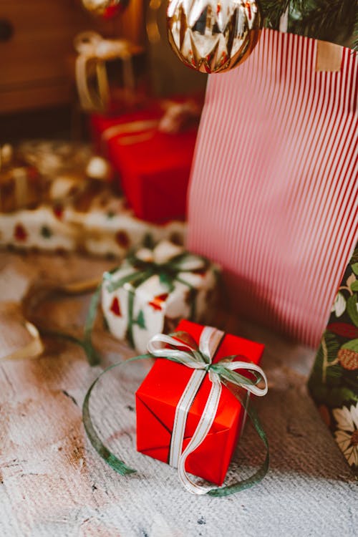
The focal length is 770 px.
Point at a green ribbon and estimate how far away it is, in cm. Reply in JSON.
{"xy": [225, 379], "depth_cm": 54.1}
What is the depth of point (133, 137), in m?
0.725
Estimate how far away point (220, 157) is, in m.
0.636
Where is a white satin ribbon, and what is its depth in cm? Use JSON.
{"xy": [192, 391], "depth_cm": 53.2}
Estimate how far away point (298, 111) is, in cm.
58.0
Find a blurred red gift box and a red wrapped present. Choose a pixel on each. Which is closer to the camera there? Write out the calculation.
Blurred red gift box: at (151, 155), depth ≈ 69.2 cm
Red wrapped present: at (190, 403), depth ≈ 52.5 cm
Depths: 52.5 < 69.2
Closer: red wrapped present
